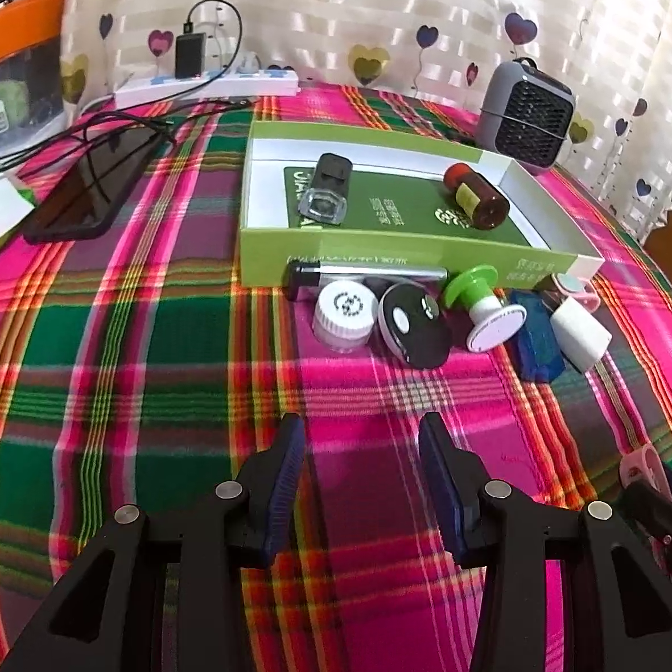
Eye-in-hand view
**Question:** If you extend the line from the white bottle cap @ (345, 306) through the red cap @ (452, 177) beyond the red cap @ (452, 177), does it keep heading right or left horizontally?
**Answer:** Right

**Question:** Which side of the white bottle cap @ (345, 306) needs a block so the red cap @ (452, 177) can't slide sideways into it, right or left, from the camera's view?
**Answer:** Right

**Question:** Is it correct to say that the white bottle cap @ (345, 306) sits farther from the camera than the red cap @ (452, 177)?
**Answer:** No

